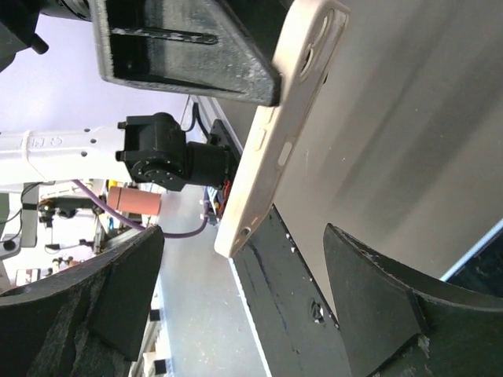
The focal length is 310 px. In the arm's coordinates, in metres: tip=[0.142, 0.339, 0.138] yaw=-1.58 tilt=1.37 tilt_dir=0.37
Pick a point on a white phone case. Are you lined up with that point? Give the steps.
White phone case: at (315, 23)
Spot straight below the gripper: (407, 245)
Gap right in the image ≈ 0.058 m, after correcting for the viewing angle (in raw pixels, the point is left of the landing spot)
Gap up in the image ≈ 0.076 m
Image right, in the arm's axes = (cos(yaw), sin(yaw)) = (cos(-1.58), sin(-1.58)) = (-0.009, -1.000)
Image up, in the arm's axes = (-sin(yaw), cos(yaw)) = (1.000, -0.009)
Move = gap right * image right + gap up * image up = 0.058 * (-0.009, -1.000) + 0.076 * (1.000, -0.009) = (0.075, -0.059) m
Target = tip + move = (0.142, 0.339) + (0.075, -0.059) = (0.217, 0.280) m
Length of the move = sqrt(0.075^2 + (-0.059)^2) = 0.095 m
Lined up (within 0.02 m)? 0.095 >= 0.02, so no
